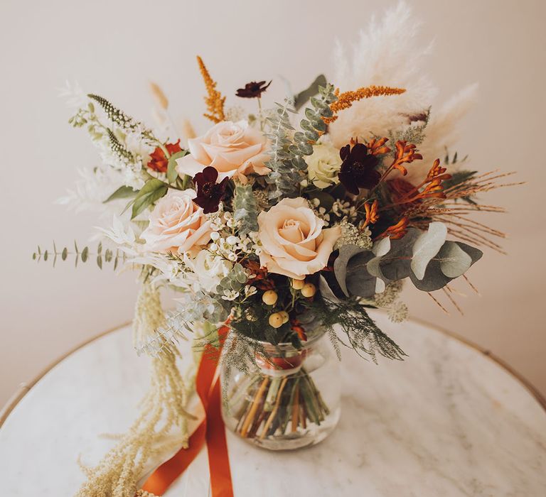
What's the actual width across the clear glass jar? approx. 11.0 cm
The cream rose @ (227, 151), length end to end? approx. 7.3 cm
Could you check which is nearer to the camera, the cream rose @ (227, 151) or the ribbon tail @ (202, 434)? the cream rose
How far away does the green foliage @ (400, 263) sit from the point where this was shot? approx. 57.8 cm
